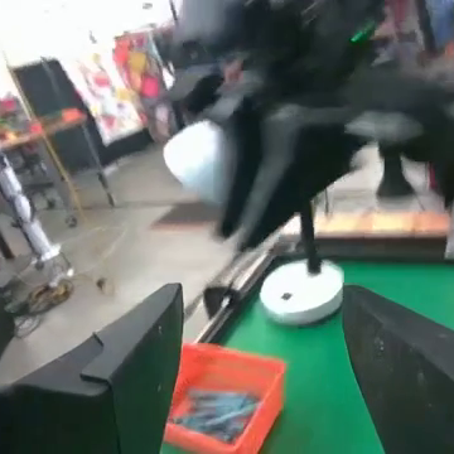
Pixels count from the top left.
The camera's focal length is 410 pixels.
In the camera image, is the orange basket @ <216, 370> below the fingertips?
Yes.
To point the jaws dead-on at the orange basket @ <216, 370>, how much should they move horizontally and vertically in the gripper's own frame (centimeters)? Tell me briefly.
The gripper should go 2 cm left and 28 cm down.
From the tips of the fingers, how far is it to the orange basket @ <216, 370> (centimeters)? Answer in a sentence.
Measured at the fingertips, my distance to the orange basket @ <216, 370> is 42 cm.
